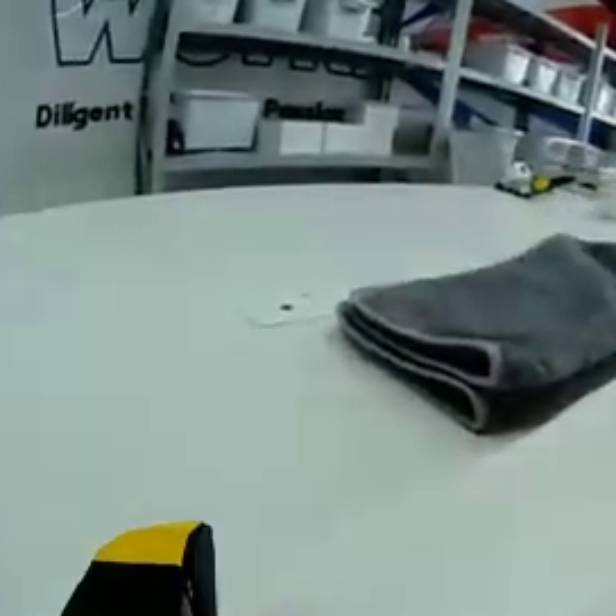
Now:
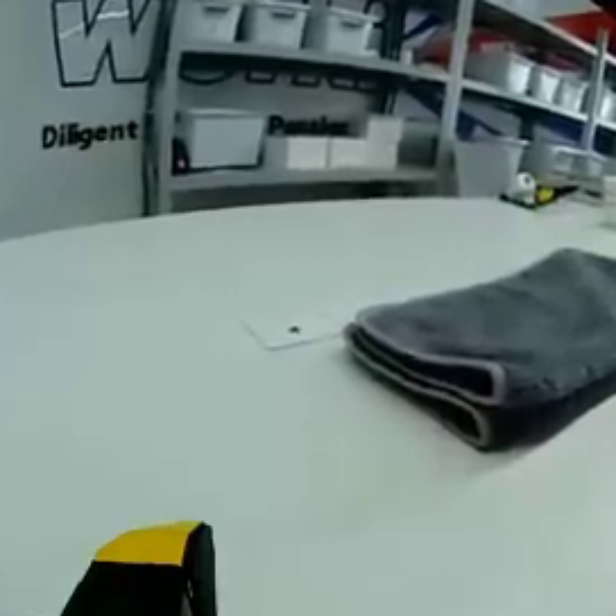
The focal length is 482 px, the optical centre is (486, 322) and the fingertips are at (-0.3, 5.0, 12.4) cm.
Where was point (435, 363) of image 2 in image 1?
[431, 343]
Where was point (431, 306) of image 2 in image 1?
[426, 289]
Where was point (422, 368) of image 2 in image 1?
[417, 348]
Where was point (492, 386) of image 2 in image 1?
[489, 367]
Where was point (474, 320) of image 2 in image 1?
[470, 302]
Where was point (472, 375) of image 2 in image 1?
[469, 356]
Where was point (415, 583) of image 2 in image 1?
[409, 568]
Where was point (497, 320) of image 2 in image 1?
[493, 303]
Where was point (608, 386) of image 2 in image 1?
[604, 371]
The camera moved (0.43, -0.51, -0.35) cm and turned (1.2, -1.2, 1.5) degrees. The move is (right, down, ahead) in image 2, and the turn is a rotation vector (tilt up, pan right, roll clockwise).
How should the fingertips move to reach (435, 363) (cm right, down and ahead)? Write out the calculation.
Same point in image 1: (431, 343)
Lens distortion: small
With the camera's turn undone = (431, 343) rotated by (-1.2, 1.2, -1.5) degrees = (442, 354)
Parallax in y = 354 - 363 = -9 px, too small to triangulate
Depth by eye ~ 27.4 cm
Right of the camera = (x - centre x) * depth / focal length = (435 - 486) * 27.4 / 482 = -2.9 cm
Down from the camera = (y - centre y) * depth / focal length = (363 - 322) * 27.4 / 482 = 2.3 cm
Offset = (right, down, depth) - fingertips = (-2.9, 2.3, 27.4) - (-0.3, 5.0, 12.4) = (-2.6, -2.7, 15.0) cm
Would closing now pinch that exact spot? no
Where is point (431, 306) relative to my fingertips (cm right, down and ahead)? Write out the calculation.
Same point in image 1: (426, 289)
Lens distortion: small
With the camera's turn undone = (426, 289) rotated by (-1.2, 1.2, -1.5) degrees = (436, 301)
Parallax in x = 436 - 431 = 5 px, too small to triangulate
Depth by eye ~ 36.7 cm
Right of the camera = (x - centre x) * depth / focal length = (431 - 486) * 36.7 / 482 = -4.2 cm
Down from the camera = (y - centre y) * depth / focal length = (306 - 322) * 36.7 / 482 = -1.2 cm
Offset = (right, down, depth) - fingertips = (-4.2, -1.2, 36.7) - (-0.3, 5.0, 12.4) = (-3.9, -6.2, 24.3) cm
Would closing now pinch that exact spot? no
